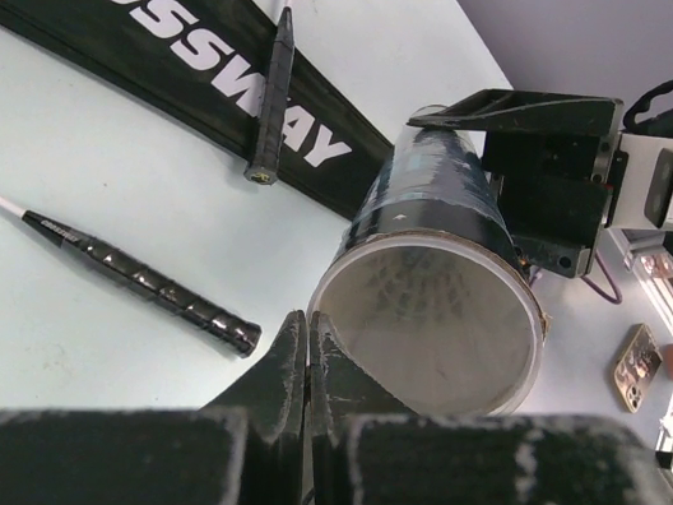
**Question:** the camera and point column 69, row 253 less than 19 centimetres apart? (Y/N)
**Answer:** N

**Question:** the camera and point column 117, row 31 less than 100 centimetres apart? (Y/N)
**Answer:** Y

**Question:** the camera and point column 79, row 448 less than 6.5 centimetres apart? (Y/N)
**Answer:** Y

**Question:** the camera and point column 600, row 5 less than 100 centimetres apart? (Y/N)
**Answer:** Y

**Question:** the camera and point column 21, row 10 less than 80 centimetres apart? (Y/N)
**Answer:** Y

